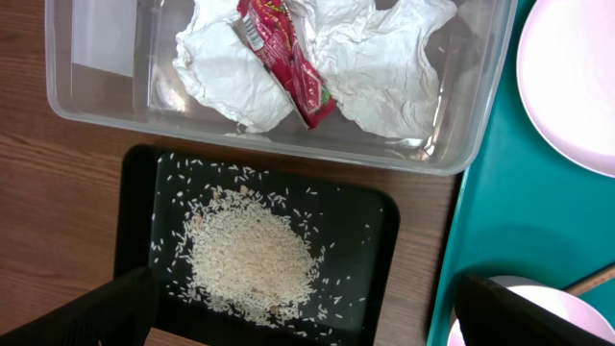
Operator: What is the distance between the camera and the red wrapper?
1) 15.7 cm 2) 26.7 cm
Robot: 2
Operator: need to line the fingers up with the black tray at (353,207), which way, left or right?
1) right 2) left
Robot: 1
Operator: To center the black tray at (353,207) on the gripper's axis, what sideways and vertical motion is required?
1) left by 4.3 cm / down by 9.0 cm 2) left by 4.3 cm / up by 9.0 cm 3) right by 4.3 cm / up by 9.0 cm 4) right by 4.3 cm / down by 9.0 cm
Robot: 4
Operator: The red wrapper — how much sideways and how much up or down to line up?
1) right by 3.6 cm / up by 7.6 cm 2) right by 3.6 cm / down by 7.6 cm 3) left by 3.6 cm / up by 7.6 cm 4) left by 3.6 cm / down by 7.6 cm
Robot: 3
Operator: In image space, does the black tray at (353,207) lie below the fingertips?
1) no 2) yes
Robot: 1
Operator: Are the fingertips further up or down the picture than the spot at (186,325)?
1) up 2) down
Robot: 1
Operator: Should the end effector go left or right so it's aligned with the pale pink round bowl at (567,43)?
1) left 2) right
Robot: 2
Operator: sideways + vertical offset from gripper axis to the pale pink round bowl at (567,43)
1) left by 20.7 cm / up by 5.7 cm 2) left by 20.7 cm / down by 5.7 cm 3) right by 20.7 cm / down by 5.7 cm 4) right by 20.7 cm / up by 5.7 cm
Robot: 4
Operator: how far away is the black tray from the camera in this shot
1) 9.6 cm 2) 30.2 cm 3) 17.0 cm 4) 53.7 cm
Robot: 2
